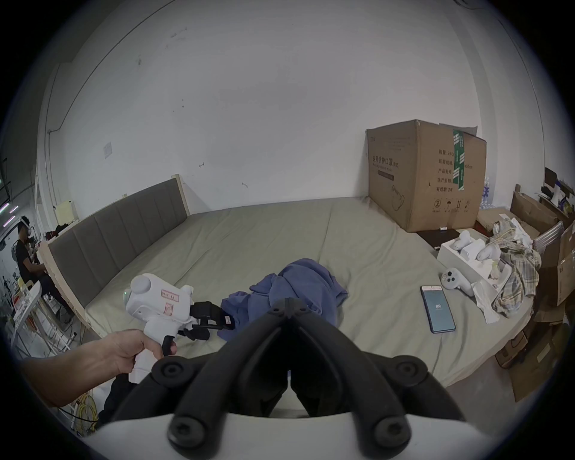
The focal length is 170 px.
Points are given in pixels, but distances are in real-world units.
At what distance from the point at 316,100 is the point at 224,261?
112.4 cm

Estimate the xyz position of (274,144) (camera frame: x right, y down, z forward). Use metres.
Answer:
(-0.088, -0.597, 1.082)

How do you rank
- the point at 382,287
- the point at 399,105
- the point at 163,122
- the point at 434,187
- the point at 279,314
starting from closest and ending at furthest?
1. the point at 279,314
2. the point at 382,287
3. the point at 434,187
4. the point at 399,105
5. the point at 163,122

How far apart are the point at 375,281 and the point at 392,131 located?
727 mm

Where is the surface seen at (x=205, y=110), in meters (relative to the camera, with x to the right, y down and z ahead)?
(-0.614, -0.905, 0.976)

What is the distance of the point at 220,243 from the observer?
0.766 m

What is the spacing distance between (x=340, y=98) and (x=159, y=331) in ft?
4.590

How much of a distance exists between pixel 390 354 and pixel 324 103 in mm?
1297

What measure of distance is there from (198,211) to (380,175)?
1.430 m

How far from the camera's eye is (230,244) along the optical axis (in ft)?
2.449

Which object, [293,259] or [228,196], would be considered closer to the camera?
[293,259]

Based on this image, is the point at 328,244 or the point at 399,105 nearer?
the point at 328,244

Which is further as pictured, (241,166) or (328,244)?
(241,166)

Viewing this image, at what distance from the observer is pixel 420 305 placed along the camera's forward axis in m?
0.325

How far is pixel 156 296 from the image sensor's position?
0.735 ft

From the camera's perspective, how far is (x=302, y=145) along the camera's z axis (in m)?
1.070

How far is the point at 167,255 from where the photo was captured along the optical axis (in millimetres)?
726

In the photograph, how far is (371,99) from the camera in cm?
85.8

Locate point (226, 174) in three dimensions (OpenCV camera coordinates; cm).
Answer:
(-46.2, -42.4, 120.2)

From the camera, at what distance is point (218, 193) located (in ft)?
4.174

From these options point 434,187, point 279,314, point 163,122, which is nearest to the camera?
point 279,314

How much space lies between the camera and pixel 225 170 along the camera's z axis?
46.75 inches

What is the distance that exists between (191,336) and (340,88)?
1447 millimetres
